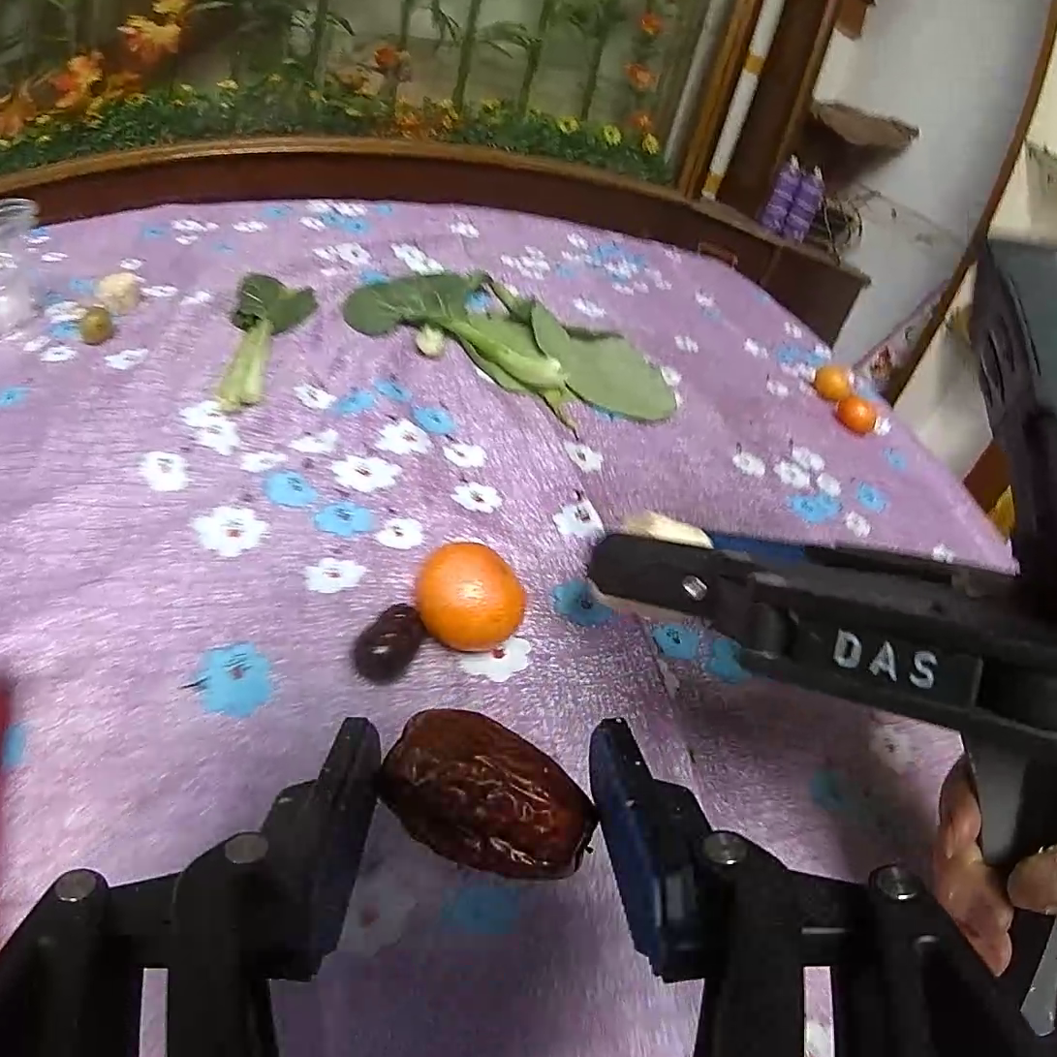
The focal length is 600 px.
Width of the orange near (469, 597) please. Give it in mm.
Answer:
32mm.
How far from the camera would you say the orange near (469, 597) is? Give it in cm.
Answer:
17.9cm.
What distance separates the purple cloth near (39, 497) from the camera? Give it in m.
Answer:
0.201m.
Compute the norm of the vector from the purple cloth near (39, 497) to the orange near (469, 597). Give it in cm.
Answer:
19.2cm.
